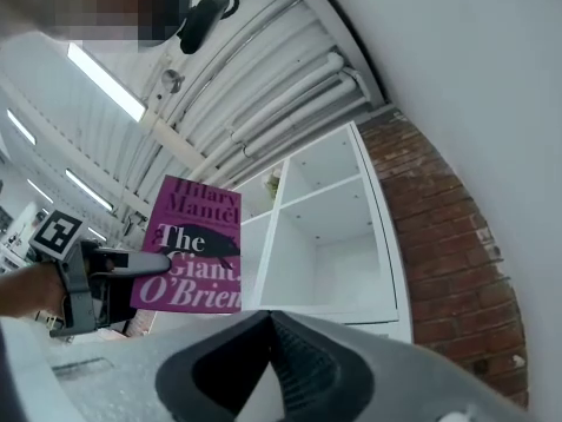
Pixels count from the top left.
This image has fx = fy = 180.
the book located at (193,225) width across: 159 millimeters
camera range to the book located at (193,225): 290 millimeters
